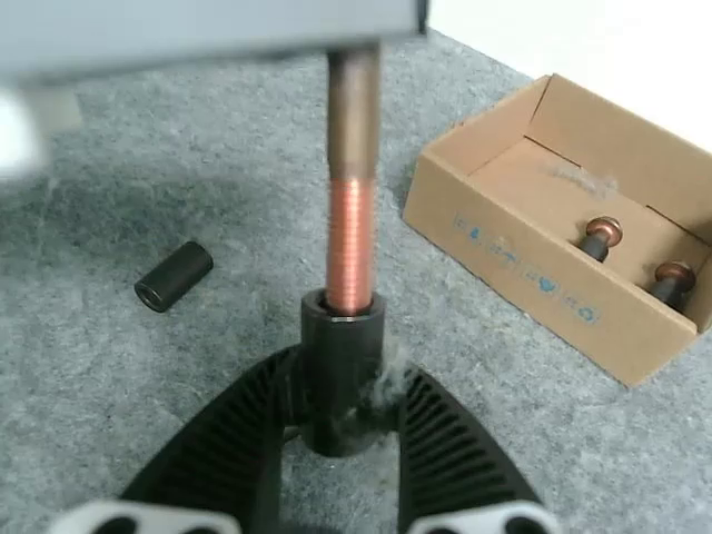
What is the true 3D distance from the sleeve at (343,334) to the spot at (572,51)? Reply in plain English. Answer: Measured point to point, the sleeve at (343,334) and the spot at (572,51) are 412 mm apart.
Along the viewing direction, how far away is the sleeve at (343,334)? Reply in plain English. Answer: From the viewpoint of this photo, the sleeve at (343,334) is 99 mm away.
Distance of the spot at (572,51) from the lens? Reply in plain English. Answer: The camera sees the spot at (572,51) at a depth of 419 mm.
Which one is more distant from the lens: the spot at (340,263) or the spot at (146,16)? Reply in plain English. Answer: Between the spot at (340,263) and the spot at (146,16), the object deeper in the scene is the spot at (340,263).
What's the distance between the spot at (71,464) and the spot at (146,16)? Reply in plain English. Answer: From the spot at (71,464) to the spot at (146,16) it is 178 mm.
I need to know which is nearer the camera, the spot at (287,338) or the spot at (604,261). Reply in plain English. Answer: Of the spot at (287,338) and the spot at (604,261), the one in front from the camera's view is the spot at (287,338).
